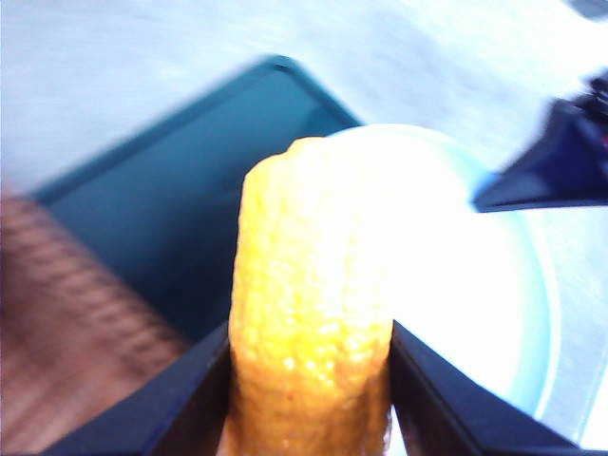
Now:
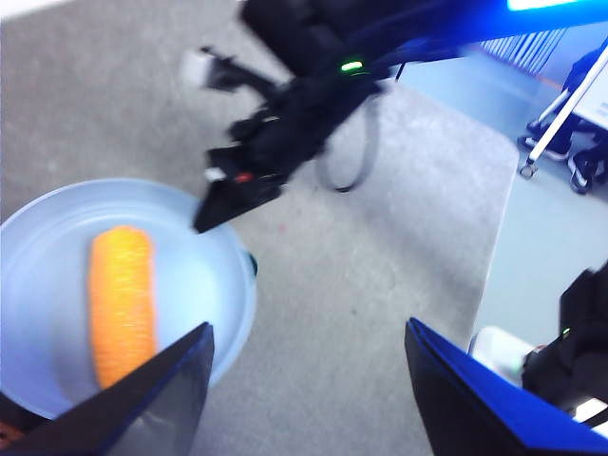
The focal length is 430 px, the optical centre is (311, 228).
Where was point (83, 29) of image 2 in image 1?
out of view
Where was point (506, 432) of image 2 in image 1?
on the gripper
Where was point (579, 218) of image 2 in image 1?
out of view
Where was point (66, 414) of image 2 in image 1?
on the gripper
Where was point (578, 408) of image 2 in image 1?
out of view
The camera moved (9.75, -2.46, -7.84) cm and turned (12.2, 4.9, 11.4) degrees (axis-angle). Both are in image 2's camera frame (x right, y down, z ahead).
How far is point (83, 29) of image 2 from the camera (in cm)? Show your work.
In image 1: out of view, so can't triangulate
Estimated depth ≈ 69.8 cm
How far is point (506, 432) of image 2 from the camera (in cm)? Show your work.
In image 1: it moves with the camera, so can't triangulate
Estimated depth ≈ 7.1 cm
